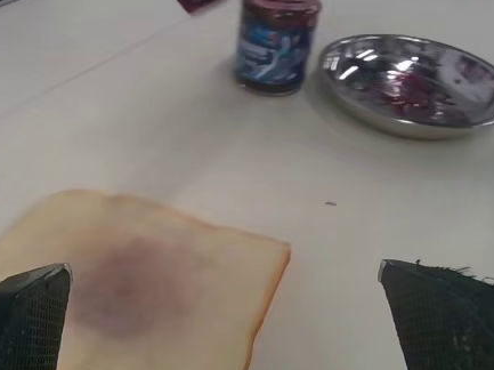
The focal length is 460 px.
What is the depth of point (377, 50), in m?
0.365
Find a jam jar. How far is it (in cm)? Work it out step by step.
Location: (280, 7)
Edges: (241, 19), (313, 34)
Size in pixels = sqrt((313 - 241)**2 + (34 - 19)**2) = 74 px
Real size ~ 5.1 cm
Distance from the camera = focal length * real size / size in pixels = 460 * 5.1 / 74 = 31.7 cm
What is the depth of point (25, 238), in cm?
23.5
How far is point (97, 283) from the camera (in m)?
0.217
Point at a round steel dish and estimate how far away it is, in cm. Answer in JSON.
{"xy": [414, 87], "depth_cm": 35.1}
